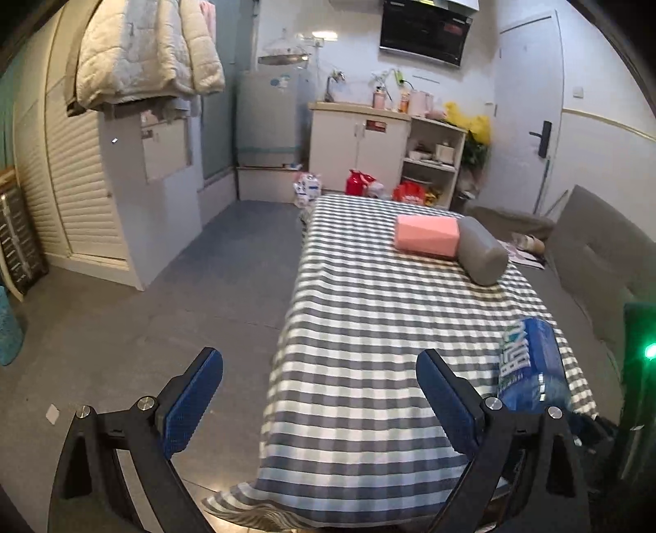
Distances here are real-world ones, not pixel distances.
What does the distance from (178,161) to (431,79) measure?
2.115 meters

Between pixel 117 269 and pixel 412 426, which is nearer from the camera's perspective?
pixel 412 426

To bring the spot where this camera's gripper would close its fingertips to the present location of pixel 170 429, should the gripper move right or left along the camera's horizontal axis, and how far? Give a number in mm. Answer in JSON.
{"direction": "left", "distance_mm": 46}

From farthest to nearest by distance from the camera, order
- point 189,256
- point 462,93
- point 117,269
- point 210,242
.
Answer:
point 462,93 → point 210,242 → point 189,256 → point 117,269

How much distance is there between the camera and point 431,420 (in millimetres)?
167

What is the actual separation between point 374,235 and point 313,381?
0.290 m

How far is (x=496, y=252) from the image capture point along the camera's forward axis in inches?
11.40

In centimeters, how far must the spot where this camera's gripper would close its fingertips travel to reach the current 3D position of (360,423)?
9.0

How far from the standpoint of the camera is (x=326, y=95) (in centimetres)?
174.2

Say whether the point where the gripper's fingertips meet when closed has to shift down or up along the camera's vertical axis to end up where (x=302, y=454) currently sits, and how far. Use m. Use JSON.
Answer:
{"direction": "down", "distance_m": 0.088}

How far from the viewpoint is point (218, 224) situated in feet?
5.184

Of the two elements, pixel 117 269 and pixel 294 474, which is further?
pixel 117 269

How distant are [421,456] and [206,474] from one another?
0.631 meters

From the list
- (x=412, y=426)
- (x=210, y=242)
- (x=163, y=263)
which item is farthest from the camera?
(x=210, y=242)

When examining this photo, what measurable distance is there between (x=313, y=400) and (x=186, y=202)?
140.4cm

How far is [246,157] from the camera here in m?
1.750

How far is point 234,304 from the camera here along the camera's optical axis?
0.997 m

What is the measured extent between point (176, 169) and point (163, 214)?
25.5cm

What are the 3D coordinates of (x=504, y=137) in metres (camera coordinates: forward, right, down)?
(1.347, 1.480, -1.136)

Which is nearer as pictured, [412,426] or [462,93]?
[412,426]

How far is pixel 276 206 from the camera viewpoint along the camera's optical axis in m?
1.860

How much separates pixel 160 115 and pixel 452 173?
6.902 feet

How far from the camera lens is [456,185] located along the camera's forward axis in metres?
1.917

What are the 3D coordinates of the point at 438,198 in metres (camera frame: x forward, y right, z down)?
(1.956, 1.048, -0.722)

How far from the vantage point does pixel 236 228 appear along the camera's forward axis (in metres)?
1.534

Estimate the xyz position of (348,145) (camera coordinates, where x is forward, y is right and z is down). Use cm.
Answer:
(168.9, 22.2, -101.1)

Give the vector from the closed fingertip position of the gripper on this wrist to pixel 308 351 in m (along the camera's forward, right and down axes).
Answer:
(0.091, -0.009, 0.029)
